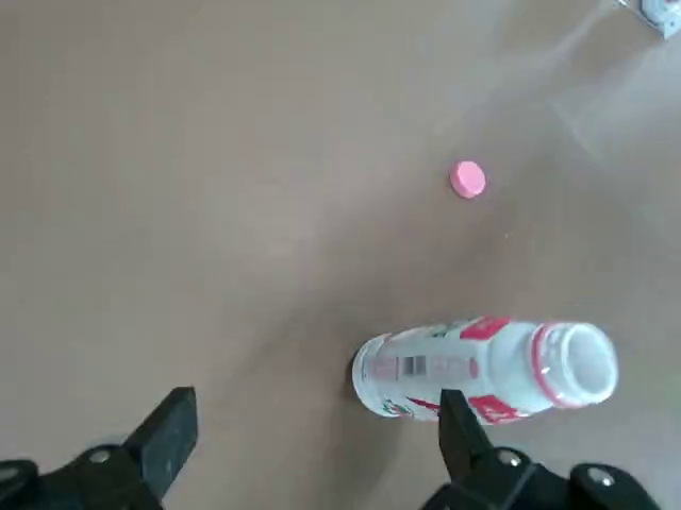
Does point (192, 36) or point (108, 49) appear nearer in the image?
point (108, 49)

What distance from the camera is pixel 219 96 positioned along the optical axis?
1.207ft

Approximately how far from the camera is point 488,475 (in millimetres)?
89

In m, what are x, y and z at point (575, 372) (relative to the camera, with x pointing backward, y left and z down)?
(-0.200, -0.114, 0.055)

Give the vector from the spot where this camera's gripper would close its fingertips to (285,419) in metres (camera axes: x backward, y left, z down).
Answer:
(-0.163, 0.036, 0.072)

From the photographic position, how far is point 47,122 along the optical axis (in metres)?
0.31

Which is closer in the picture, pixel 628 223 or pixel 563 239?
pixel 563 239

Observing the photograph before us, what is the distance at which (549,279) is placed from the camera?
1.564ft

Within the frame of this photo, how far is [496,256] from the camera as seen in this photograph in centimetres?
45.3

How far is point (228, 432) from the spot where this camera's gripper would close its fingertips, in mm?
180

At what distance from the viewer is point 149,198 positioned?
1.053ft

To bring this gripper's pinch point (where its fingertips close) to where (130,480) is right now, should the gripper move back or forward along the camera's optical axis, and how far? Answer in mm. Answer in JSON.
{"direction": "back", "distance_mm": 73}

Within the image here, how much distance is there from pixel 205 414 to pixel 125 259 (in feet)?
0.42

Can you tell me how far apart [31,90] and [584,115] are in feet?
2.16

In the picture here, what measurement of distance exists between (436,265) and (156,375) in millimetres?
270

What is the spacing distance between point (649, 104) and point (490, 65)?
0.35 meters

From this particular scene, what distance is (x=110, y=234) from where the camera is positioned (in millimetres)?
303

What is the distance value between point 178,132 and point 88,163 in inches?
2.86

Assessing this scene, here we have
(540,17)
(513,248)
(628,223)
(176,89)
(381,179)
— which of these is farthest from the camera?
(540,17)

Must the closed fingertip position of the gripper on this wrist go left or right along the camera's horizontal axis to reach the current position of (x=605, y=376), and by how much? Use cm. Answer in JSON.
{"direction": "right", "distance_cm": 13.4}

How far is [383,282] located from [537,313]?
19.5 cm

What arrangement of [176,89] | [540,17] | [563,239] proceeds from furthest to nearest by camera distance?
[540,17], [563,239], [176,89]

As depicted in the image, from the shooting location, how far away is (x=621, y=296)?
52.2 cm

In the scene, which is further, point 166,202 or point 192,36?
point 192,36

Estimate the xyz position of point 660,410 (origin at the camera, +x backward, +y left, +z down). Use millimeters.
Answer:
(-494, -384, 181)

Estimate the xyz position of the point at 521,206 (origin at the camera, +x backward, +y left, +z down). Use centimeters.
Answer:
(-49.0, -21.4, -6.5)

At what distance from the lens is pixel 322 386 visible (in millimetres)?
338
